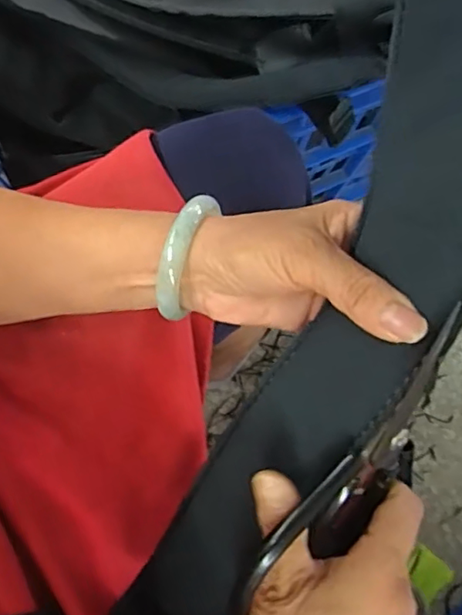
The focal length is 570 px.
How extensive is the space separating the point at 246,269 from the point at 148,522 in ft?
0.66

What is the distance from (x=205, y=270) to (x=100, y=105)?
36.7 centimetres

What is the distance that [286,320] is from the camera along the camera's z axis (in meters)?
0.31

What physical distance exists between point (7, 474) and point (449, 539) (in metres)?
0.66

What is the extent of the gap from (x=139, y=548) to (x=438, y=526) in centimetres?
55.1

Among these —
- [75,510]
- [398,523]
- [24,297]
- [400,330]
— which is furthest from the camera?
[75,510]

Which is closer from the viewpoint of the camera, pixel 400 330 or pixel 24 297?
pixel 400 330

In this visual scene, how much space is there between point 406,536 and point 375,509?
0.02 m

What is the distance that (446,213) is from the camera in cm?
24.5

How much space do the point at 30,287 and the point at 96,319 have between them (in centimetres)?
5.7

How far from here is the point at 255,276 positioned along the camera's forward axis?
0.27 meters

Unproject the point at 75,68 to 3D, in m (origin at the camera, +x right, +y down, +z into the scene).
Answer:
(-0.151, -0.232, 0.532)

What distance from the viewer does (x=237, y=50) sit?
1.712 ft

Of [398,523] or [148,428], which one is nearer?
[398,523]

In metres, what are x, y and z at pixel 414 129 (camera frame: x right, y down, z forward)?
(0.081, -0.080, 0.258)

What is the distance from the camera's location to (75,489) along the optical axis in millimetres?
365

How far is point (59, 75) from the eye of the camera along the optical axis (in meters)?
0.54

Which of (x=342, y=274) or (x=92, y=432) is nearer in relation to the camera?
(x=342, y=274)

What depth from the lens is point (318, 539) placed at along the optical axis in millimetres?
286

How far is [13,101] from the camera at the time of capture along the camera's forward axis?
0.55 metres

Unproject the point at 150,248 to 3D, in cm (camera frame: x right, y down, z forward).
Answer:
(-4.3, -3.2, 29.7)

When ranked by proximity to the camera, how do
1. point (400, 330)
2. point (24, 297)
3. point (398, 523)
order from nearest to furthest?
point (400, 330) < point (398, 523) < point (24, 297)

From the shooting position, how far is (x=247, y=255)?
272 mm
